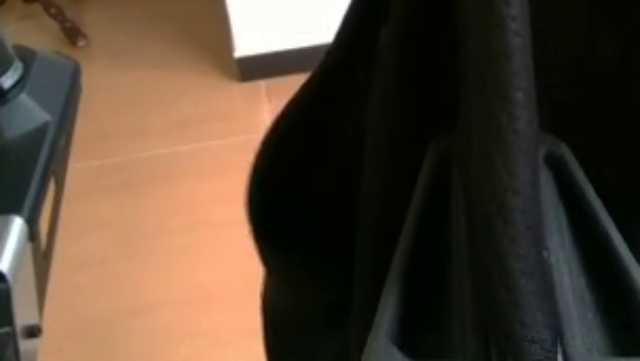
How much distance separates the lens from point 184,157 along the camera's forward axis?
184.9cm

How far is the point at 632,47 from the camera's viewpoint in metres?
0.140

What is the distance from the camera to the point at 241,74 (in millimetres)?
2064

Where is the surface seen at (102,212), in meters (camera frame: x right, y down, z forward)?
(-0.507, 0.078, 1.742)

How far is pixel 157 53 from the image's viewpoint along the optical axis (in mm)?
2211

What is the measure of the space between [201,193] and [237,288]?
32.1 centimetres

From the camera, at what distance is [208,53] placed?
7.146 feet

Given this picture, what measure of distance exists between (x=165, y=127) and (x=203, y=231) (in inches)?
16.64

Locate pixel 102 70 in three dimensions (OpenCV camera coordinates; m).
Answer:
(-0.637, -0.329, 2.186)

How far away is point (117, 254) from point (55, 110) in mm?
1060

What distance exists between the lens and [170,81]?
2100 mm

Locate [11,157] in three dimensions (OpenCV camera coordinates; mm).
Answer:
(-236, -18, 581)

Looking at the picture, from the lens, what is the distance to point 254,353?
1.394 metres

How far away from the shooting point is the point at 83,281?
5.240ft

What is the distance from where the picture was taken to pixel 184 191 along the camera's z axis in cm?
175.6

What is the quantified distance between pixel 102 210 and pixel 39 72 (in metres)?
1.137

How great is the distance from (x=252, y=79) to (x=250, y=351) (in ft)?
3.002
